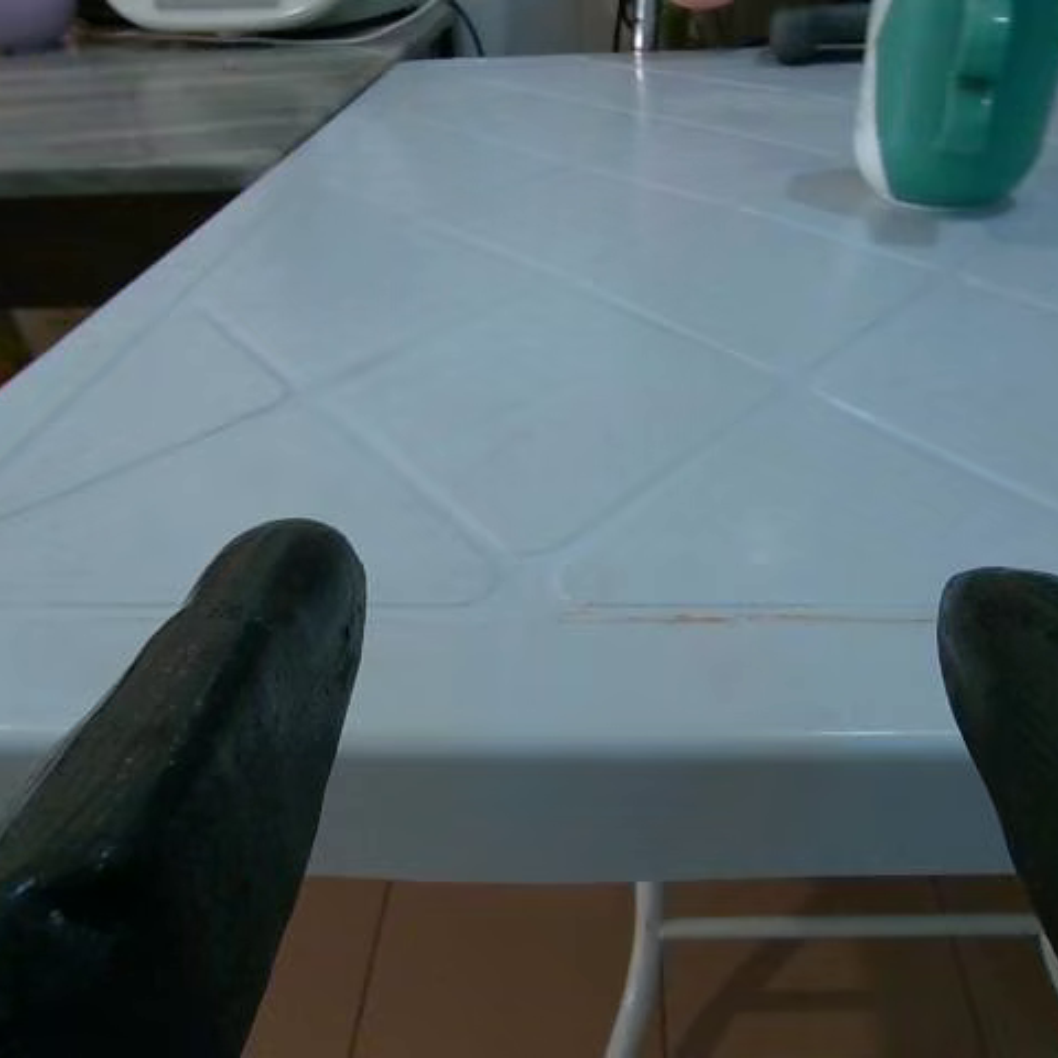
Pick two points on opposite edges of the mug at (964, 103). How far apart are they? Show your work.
Real span ≈ 7.4 cm
Edges: (860, 103), (1052, 103)
Apparent span = 1052 − 860 = 192 px
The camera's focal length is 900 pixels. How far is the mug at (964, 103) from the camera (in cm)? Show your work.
Depth = focal length × real span ÷ apparent span = 900 × 7.4 ÷ 192 = 34.7 cm
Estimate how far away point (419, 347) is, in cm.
29.6
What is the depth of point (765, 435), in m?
0.245
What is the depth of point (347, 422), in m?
0.257
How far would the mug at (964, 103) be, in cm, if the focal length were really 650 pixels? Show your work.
Depth = focal length × real span ÷ apparent span = 650 × 7.4 ÷ 192 = 25.1 cm
